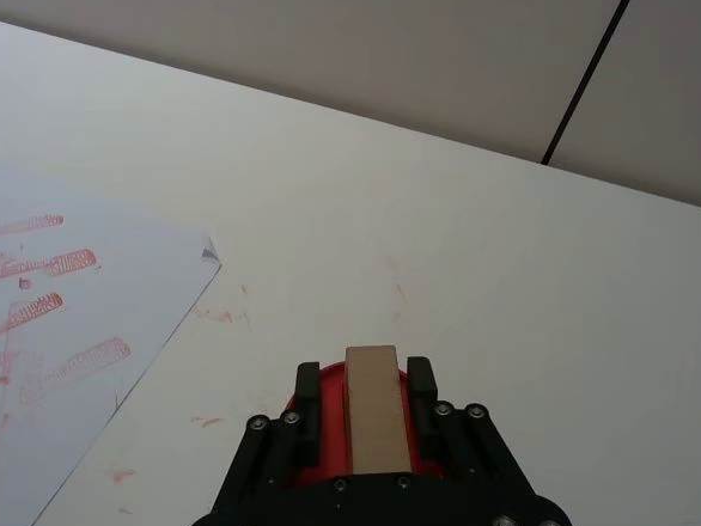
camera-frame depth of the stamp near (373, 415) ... 0.148 m
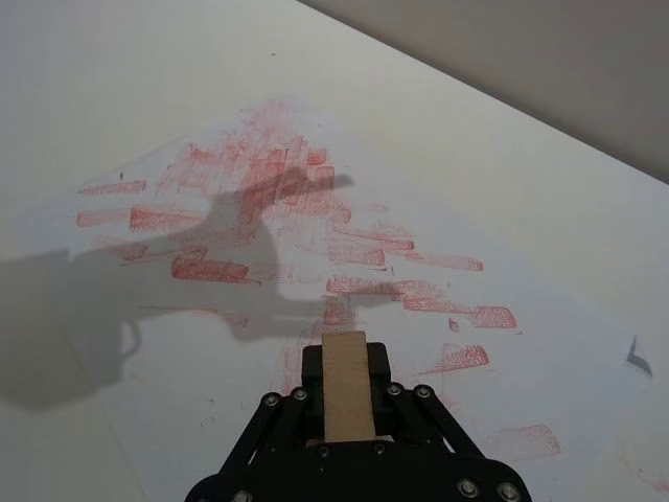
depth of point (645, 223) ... 0.231 m
